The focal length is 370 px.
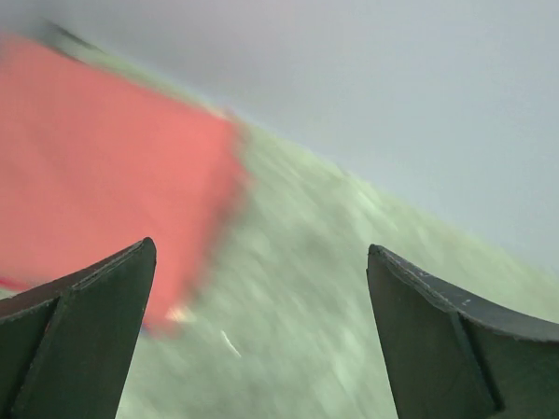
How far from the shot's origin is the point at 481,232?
1.752ft

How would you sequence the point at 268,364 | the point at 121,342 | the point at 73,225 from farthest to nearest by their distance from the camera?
the point at 268,364
the point at 73,225
the point at 121,342

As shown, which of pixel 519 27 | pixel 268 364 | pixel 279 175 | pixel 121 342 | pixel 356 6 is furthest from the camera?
pixel 279 175

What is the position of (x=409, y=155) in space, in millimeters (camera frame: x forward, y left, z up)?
(449, -159, 67)

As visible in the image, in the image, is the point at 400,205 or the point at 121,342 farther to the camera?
the point at 400,205

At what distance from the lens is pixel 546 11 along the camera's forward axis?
10.21 inches

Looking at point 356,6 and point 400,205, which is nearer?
point 356,6

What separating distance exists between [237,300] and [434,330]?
362 mm

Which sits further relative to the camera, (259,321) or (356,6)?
(259,321)

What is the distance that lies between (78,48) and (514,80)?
52.2 centimetres

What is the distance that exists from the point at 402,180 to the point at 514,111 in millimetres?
175

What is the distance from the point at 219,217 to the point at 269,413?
0.229 metres

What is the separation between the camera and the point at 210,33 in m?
0.405

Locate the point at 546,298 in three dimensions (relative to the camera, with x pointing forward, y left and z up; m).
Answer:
(0.552, -0.404, -0.134)

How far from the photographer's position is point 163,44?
45.3cm

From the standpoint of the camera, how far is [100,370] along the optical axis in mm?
103

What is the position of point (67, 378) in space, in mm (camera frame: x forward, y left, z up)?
(87, 51, -41)

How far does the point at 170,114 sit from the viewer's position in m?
0.445

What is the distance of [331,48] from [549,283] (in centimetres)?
49.8

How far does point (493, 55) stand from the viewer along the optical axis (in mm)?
301

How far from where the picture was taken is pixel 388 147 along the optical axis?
17.81 inches

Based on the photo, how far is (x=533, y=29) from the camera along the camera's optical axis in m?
0.272
